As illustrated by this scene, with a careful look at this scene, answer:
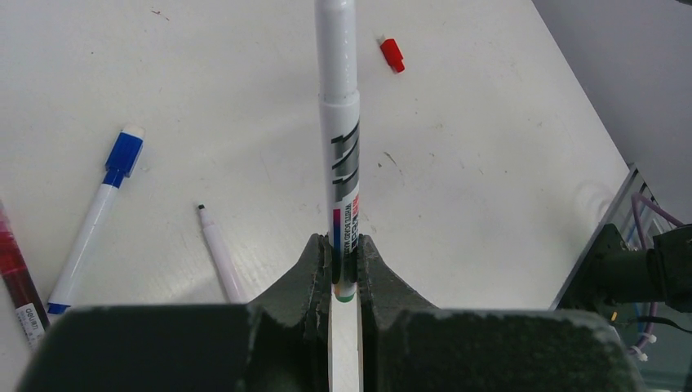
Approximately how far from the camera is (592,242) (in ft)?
1.60

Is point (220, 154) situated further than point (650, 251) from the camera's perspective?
No

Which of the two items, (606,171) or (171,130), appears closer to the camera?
(171,130)

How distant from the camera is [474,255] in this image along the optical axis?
1.163ft

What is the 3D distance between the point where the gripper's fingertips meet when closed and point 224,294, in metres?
0.12

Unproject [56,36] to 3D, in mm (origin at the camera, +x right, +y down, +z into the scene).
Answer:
(-182, -101, 217)

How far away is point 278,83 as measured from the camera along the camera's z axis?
0.957ft

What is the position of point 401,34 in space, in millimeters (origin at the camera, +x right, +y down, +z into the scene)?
(57, -184, 394)

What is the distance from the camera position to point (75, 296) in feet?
0.61

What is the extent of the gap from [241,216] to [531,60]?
0.51 meters

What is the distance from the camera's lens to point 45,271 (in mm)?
183

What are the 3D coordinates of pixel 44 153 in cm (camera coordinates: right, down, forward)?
(-17.3, -2.6, 19.7)

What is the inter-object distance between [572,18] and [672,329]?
20.70 inches

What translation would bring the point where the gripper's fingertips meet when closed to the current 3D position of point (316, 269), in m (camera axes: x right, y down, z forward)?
(-0.008, 0.002, -0.046)

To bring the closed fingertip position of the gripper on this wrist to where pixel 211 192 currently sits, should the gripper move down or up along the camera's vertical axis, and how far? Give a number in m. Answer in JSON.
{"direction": "up", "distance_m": 0.023}

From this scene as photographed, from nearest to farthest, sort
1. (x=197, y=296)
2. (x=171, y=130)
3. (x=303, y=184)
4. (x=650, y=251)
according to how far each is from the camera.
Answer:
1. (x=197, y=296)
2. (x=171, y=130)
3. (x=303, y=184)
4. (x=650, y=251)

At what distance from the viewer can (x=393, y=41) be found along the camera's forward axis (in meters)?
0.36

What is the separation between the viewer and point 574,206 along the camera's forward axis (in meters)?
0.49

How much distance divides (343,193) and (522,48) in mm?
555

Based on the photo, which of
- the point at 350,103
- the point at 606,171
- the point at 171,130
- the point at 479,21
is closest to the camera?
the point at 350,103

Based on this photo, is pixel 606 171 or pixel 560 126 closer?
pixel 560 126

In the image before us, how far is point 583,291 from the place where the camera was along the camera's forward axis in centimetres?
43.2

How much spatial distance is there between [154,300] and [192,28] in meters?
0.20

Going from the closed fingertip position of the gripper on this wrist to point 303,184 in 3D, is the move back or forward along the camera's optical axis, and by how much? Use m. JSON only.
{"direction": "forward", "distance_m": 0.128}

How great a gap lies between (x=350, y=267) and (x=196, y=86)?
200 millimetres

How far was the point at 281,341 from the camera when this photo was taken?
0.04 metres

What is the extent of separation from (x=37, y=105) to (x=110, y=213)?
0.07 m
